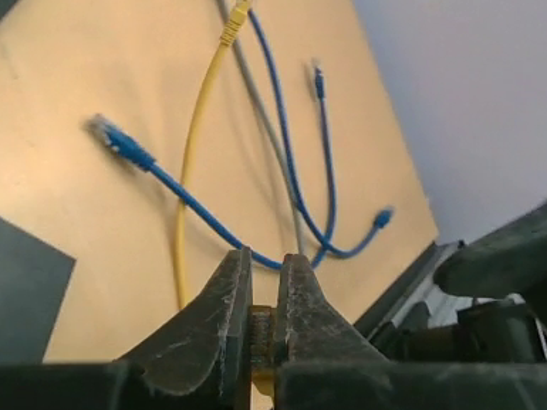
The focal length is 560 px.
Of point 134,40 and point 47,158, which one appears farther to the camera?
point 134,40

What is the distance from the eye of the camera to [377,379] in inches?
1.29

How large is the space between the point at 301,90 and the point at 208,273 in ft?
0.857

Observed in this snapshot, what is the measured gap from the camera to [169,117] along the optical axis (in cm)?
38.0

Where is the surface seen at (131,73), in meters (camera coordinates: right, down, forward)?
(-0.092, -0.086, 0.362)

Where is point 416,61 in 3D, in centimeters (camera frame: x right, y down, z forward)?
(21.0, -21.0, 80.4)

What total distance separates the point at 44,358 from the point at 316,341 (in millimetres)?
210

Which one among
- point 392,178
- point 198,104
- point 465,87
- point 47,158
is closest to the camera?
point 47,158

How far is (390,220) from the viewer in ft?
2.036

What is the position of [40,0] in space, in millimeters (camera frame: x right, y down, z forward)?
(-132, -116, 317)

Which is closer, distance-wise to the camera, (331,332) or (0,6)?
(331,332)

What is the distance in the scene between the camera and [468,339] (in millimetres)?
507

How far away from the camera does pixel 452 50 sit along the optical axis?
0.779 meters

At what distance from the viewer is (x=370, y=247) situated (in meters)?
0.581

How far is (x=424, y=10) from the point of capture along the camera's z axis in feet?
2.573

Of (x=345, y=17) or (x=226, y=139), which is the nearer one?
(x=226, y=139)

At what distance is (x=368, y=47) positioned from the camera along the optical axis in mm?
782

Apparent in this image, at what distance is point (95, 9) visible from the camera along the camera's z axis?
1.154 feet

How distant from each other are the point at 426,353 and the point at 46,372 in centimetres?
53.9

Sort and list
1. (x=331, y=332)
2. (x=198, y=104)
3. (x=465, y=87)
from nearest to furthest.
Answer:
1. (x=331, y=332)
2. (x=198, y=104)
3. (x=465, y=87)

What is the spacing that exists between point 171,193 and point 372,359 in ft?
0.971

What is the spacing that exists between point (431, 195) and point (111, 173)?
61.5cm

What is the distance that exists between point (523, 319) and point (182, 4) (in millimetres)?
387
